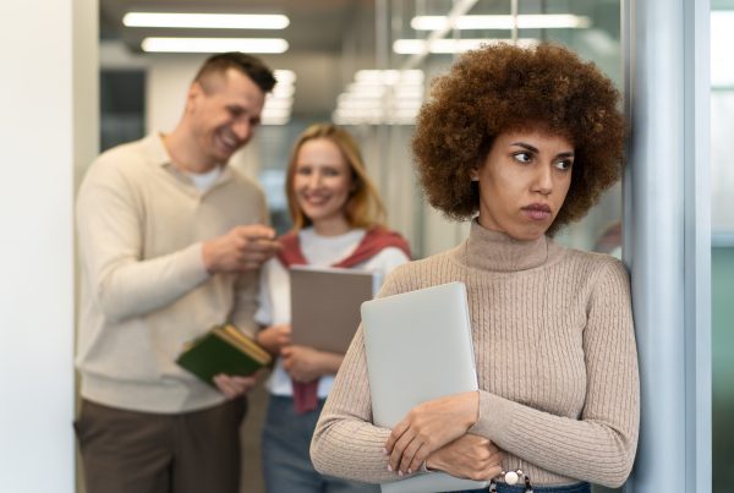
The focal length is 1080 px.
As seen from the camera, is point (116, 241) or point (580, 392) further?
point (116, 241)

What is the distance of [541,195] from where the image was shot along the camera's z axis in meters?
1.73

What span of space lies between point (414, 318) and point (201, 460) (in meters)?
1.61

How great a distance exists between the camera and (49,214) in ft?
10.3

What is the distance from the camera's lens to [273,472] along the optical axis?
118 inches

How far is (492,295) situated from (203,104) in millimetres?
1696

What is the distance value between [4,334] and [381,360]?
5.50 ft

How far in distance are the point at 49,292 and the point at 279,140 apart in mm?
8906

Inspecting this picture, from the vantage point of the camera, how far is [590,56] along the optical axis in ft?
7.28

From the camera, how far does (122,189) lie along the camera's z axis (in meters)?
3.11

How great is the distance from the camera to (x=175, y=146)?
10.8ft

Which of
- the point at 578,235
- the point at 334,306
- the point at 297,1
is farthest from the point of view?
the point at 297,1

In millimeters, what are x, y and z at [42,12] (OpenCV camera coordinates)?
(-942, -678, 3131)

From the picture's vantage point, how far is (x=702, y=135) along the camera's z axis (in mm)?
1780

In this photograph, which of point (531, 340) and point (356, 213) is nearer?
point (531, 340)

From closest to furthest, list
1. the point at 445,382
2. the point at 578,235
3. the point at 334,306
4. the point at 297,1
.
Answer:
the point at 445,382
the point at 578,235
the point at 334,306
the point at 297,1

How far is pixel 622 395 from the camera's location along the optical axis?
169cm

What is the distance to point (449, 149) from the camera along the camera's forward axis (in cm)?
184

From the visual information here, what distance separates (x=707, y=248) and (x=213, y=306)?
1.80 m

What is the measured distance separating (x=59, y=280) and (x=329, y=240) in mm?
801

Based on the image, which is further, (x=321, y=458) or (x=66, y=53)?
(x=66, y=53)

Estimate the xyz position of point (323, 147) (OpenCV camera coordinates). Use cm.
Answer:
(-13, -29, 316)

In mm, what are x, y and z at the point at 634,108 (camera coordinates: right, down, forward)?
(464, -240, 1875)
